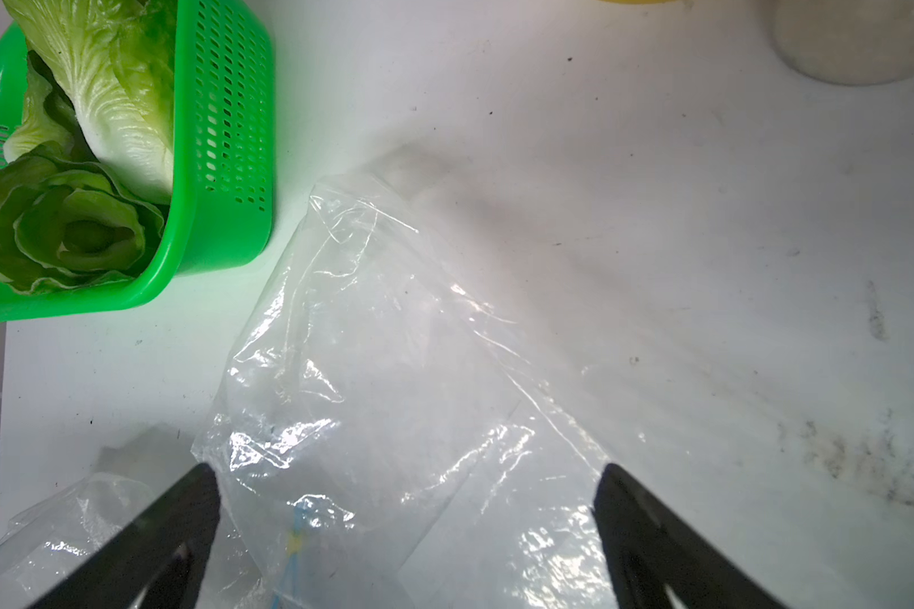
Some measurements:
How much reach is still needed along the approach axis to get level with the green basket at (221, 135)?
0.20m

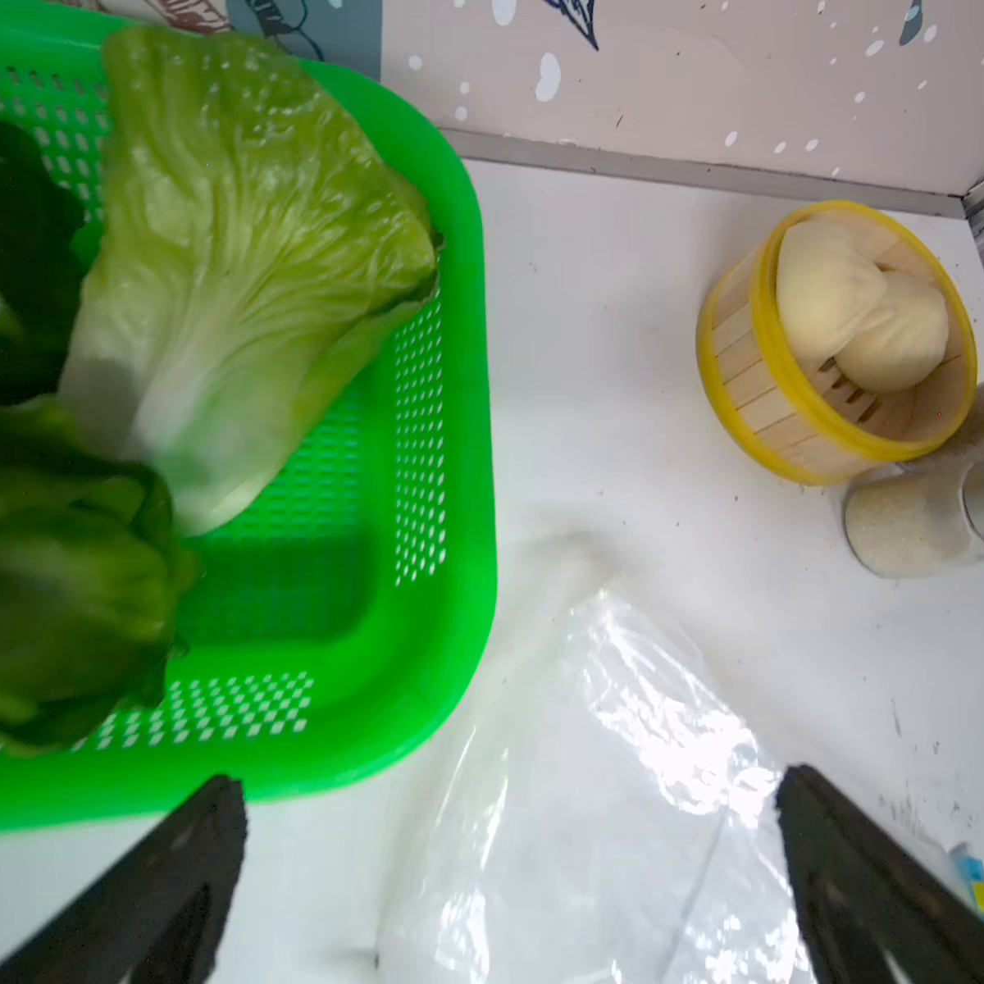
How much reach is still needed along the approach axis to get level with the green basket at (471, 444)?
0.14m

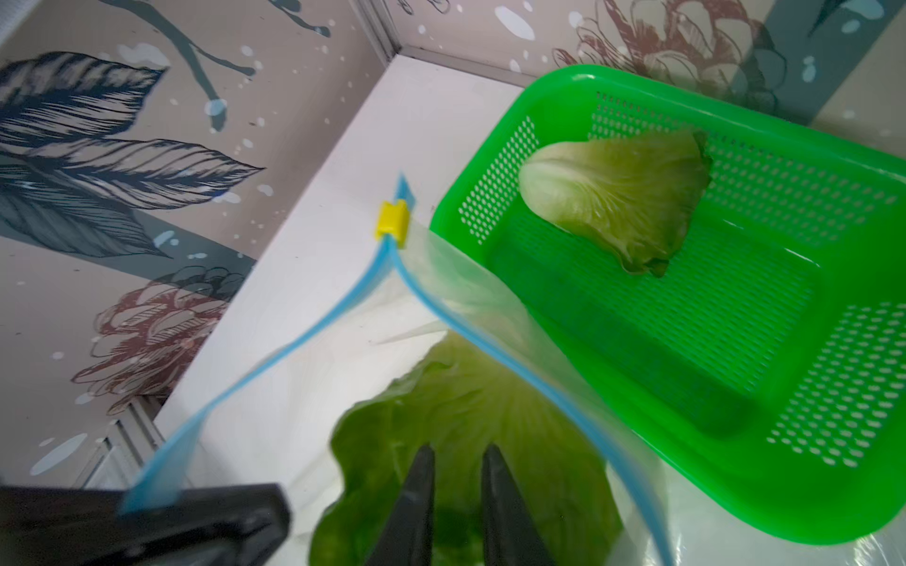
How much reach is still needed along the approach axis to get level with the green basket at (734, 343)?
0.19m

